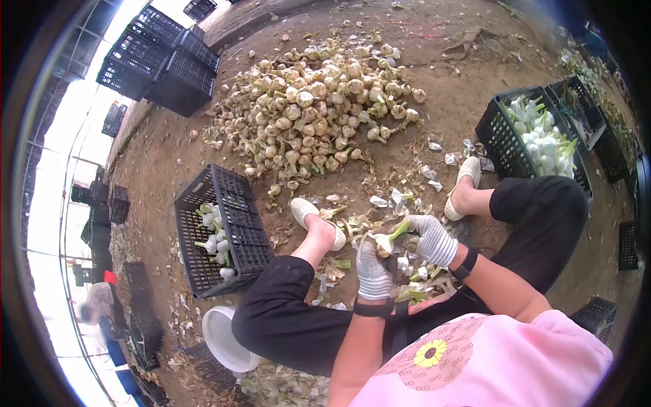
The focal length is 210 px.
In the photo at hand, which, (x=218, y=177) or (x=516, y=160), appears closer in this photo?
(x=516, y=160)

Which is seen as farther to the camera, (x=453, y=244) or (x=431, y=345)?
(x=453, y=244)

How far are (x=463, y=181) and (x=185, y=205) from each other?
1.066 metres

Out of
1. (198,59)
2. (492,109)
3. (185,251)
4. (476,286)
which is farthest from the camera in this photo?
(198,59)

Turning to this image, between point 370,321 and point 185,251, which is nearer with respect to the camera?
point 370,321

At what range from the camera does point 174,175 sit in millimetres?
1083

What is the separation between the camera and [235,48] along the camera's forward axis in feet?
3.544

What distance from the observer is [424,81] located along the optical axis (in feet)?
2.323

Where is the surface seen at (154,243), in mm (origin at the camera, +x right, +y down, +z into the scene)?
(-1331, 262, 1094)

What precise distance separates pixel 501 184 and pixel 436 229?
27.1cm

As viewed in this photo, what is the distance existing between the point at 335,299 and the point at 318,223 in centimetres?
28.0

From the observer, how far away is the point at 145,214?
1192mm

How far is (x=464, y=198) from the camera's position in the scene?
521mm

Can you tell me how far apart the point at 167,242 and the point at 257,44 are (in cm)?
148.0

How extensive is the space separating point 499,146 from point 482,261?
490mm

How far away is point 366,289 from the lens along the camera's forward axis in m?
0.339

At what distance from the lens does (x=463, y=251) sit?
11.68 inches

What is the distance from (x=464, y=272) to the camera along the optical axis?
29.2 cm

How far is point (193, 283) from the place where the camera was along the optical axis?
60.8 centimetres

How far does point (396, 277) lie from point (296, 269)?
13.57 inches

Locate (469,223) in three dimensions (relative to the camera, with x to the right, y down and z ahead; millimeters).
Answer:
(463, 52, 603)

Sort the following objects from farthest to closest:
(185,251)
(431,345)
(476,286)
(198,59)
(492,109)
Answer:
(198,59)
(185,251)
(492,109)
(476,286)
(431,345)

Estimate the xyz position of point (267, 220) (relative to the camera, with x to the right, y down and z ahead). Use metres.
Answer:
(-0.262, 0.048, 0.787)
